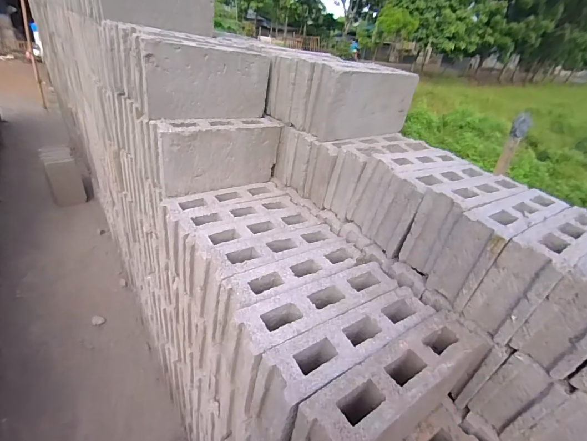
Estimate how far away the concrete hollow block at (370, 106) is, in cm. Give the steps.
Opposite edges: (314, 101), (412, 101)
Physical size ≈ 31.4 cm
Apparent size = 412 - 314 = 98 px
Focal length ≈ 320 px
Distance = focal length * physical size / apparent size = 320 * 31.4 / 98 = 102.5 cm
